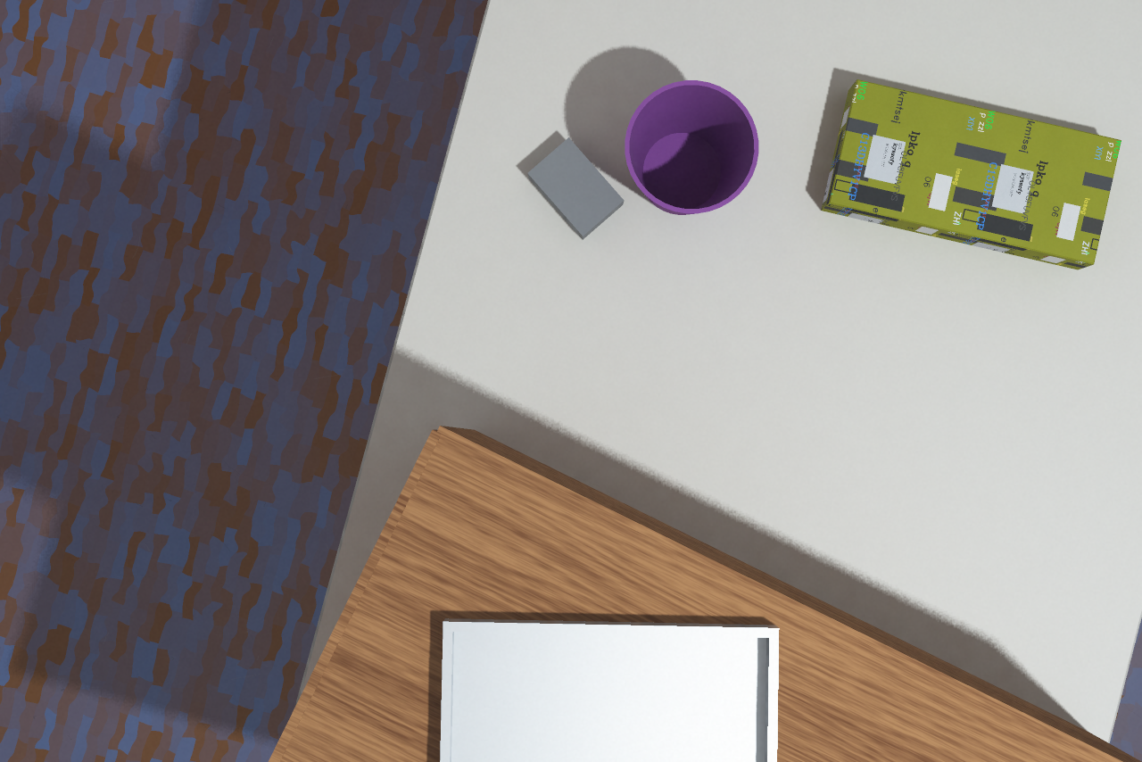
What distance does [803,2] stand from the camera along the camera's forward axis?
3.907 feet

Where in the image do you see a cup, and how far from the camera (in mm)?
(691,147), 1183 mm

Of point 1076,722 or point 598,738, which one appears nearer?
point 598,738

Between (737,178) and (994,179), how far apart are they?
0.592ft

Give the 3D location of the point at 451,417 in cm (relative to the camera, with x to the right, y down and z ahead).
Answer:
(-8.3, 2.5, 118.0)

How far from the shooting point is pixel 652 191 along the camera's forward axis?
118.2 cm

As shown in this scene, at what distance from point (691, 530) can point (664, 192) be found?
23.7 cm

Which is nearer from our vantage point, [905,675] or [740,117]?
[905,675]

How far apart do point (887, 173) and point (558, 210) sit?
226 mm

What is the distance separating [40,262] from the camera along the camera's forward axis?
2010mm

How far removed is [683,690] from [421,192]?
4.046 ft

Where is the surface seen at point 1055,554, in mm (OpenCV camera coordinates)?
(337, 121, 1177)

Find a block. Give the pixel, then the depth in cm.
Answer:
[575, 188], 116.4 cm

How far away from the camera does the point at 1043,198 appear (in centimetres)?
114.7

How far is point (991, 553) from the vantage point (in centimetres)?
117.7

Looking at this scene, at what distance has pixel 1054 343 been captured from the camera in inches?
46.54

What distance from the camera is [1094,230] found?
1146 millimetres

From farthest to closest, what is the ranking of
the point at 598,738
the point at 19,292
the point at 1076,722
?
the point at 19,292
the point at 1076,722
the point at 598,738

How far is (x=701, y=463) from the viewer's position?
117.9 centimetres
